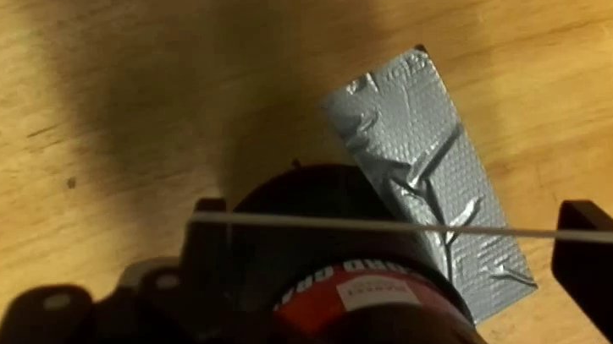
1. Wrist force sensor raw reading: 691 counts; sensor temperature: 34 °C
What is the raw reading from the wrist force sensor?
The wrist force sensor's raw reading is 691 counts.
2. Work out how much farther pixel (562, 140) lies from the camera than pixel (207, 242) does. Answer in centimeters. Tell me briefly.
Estimated 14.2 centimeters.
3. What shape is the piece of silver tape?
The piece of silver tape is roughly rectangular.
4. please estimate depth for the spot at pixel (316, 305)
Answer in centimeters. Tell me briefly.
Estimated at 18.6 centimeters.
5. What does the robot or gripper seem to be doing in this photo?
Handling a dark, round object with a red label
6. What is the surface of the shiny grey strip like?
Wrinkled, with a fine woven texture
